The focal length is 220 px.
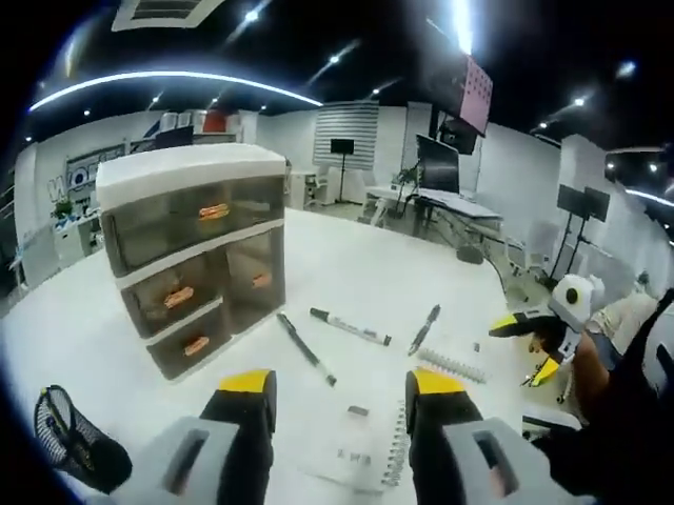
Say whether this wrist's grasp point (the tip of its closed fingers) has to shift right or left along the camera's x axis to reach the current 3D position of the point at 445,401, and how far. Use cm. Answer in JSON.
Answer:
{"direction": "right", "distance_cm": 4.4}

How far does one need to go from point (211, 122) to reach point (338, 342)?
5661mm

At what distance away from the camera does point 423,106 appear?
139.59 inches

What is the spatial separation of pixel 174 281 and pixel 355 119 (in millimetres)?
5311

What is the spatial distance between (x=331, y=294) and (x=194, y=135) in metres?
5.269

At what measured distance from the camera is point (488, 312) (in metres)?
0.379

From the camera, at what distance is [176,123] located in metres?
2.880

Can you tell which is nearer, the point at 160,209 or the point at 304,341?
the point at 160,209

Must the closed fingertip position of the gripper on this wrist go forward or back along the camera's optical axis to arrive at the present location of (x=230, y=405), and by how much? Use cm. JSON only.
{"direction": "back", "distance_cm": 5.0}

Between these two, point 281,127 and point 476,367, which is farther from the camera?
point 281,127

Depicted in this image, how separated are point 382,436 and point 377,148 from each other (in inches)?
200.95

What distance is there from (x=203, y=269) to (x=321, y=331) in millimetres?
184

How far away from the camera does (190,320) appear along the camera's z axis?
0.202 metres

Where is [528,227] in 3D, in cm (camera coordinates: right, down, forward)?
(373.4, -80.8, 321.5)

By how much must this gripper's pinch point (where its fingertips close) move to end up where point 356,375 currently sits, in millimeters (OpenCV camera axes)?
(21, 80, 125)

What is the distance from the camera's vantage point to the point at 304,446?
0.157m

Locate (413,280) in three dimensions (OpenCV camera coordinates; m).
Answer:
(0.161, 0.027, 0.478)

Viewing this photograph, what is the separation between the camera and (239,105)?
3.860 meters

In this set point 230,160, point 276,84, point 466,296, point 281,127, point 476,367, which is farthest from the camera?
point 281,127

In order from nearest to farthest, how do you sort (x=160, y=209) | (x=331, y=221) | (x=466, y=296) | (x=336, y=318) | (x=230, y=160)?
(x=160, y=209), (x=230, y=160), (x=336, y=318), (x=466, y=296), (x=331, y=221)

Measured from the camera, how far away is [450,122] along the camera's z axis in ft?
4.530

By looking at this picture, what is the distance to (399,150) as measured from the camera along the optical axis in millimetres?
4211

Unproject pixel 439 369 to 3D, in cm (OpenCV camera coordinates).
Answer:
(13.3, 13.7, 25.6)

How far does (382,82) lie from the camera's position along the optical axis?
10.021 ft

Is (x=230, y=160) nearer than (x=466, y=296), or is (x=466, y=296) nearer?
(x=230, y=160)

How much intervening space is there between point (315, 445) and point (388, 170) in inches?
196.47

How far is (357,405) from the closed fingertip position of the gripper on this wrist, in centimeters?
12.0
